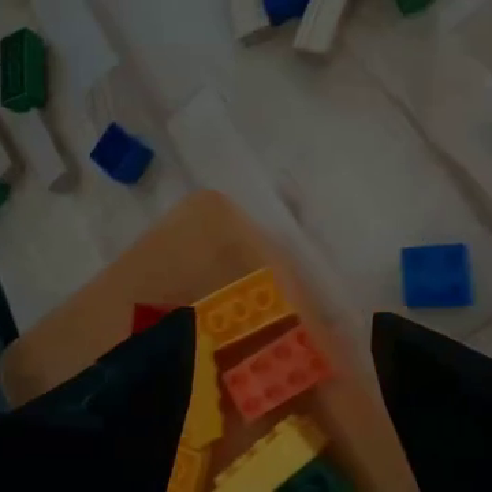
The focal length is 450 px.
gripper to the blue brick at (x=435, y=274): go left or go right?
right

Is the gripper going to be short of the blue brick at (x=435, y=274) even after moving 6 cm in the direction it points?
yes

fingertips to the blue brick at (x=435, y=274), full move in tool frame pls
8.6 cm to the right, then 3.7 cm down, then 11.4 cm forward

